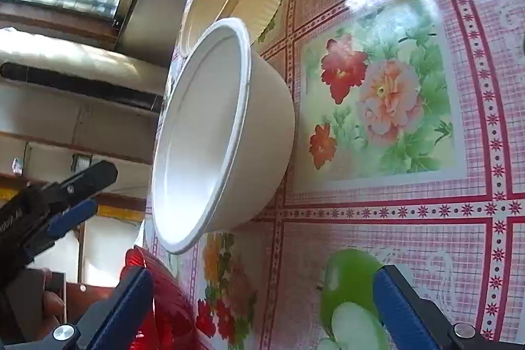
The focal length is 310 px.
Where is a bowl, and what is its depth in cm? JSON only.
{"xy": [216, 112], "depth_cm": 24.1}
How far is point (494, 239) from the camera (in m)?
0.08
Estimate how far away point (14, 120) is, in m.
1.54
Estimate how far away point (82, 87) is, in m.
1.59
